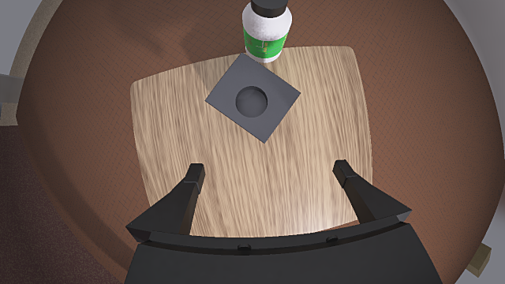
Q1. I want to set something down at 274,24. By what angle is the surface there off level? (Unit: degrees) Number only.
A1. 63

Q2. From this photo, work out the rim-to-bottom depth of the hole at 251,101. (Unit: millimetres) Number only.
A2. 13

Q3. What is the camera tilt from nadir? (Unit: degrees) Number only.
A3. 4

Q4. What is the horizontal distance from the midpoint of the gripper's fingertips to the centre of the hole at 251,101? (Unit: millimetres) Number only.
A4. 50

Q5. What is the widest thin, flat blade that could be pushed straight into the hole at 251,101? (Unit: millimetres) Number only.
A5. 26

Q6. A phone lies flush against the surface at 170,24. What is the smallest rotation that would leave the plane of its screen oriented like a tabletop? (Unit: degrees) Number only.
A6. 0

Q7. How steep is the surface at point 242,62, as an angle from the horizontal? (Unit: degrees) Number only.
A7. 0

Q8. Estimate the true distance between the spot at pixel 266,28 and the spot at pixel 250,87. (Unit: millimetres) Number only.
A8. 54

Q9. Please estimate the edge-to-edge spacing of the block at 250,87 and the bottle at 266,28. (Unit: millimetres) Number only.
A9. 22

